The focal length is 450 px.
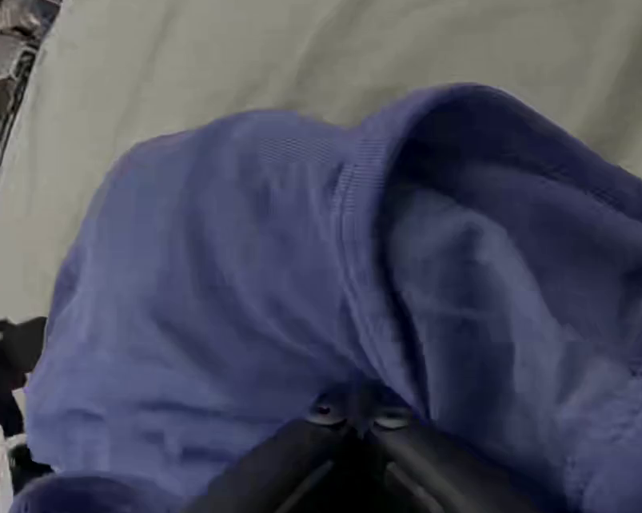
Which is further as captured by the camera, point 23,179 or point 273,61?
point 23,179

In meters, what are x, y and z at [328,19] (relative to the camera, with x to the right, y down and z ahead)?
(0.002, -0.099, 0.172)

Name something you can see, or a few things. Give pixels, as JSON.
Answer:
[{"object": "fabric", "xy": [425, 298]}]

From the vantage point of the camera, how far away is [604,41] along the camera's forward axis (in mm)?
94

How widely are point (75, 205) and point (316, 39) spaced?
28.5 centimetres

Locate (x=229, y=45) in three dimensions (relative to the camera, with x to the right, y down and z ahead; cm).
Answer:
(-5.2, -11.3, 22.7)

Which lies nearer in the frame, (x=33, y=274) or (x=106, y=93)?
(x=106, y=93)

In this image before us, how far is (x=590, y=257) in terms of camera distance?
7.6 cm

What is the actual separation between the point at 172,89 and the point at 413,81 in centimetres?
18.8

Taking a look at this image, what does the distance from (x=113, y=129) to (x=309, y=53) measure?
0.727ft

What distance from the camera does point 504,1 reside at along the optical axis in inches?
4.60

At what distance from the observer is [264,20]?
0.209 m

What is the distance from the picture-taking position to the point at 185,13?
286 millimetres

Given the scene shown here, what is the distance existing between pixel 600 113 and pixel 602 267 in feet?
0.145

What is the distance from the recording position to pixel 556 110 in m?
0.103

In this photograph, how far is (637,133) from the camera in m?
0.087

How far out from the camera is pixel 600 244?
0.248 feet

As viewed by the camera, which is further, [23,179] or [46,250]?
[23,179]
